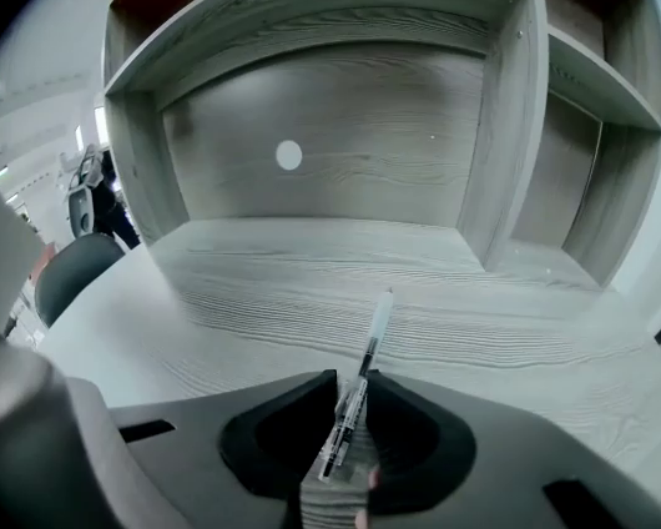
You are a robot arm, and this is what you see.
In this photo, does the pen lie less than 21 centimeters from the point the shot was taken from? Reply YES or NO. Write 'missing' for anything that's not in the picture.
YES
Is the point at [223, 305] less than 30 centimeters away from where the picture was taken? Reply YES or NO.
YES
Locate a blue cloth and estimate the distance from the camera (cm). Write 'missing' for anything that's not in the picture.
missing
